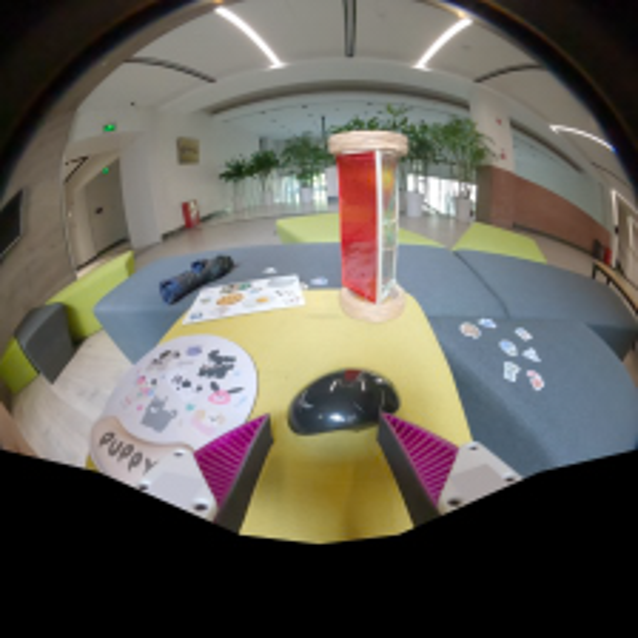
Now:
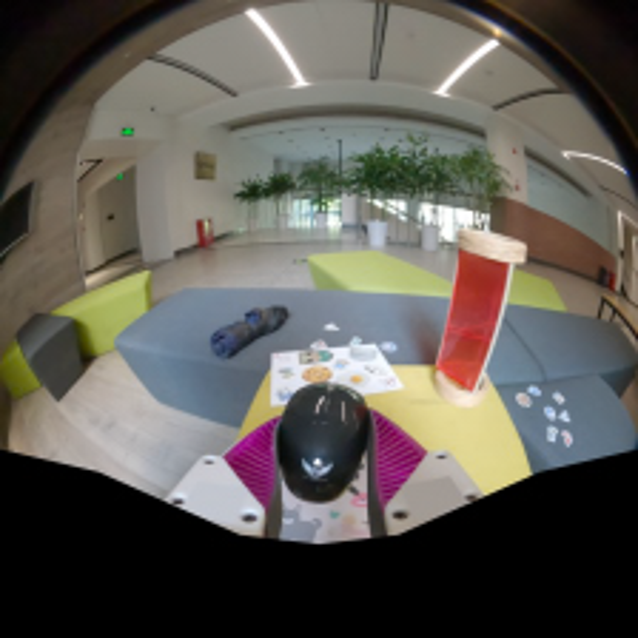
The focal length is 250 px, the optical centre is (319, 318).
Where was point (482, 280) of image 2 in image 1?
[355, 176]
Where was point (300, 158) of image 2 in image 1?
[285, 136]
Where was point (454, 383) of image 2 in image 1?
[356, 296]
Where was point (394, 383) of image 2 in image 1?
[297, 301]
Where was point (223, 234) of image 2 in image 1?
[209, 215]
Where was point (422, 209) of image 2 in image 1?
[408, 178]
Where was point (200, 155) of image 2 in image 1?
[183, 140]
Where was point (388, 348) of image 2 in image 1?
[319, 282]
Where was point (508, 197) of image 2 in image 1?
[494, 166]
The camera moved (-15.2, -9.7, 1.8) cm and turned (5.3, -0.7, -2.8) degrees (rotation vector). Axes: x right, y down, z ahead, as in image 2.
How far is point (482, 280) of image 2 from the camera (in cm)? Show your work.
Match in image 1: (355, 176)
Lens distortion: too large to triangulate
Estimated depth ≈ 26.4 cm
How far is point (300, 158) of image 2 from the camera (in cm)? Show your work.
Match in image 1: (285, 136)
Lens distortion: too large to triangulate
Estimated depth ≈ 630.9 cm
